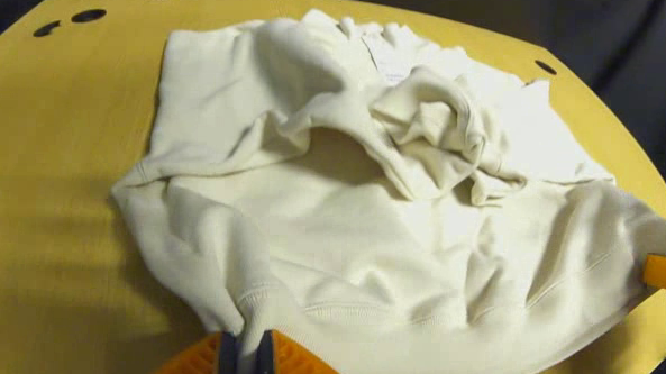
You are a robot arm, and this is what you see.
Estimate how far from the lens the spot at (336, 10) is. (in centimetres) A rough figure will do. 50
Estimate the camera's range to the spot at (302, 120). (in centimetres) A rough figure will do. 21
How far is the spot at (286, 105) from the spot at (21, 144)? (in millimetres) 221
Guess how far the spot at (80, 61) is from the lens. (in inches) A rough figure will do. 11
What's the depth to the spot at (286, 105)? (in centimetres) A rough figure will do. 27
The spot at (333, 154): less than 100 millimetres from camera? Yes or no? No
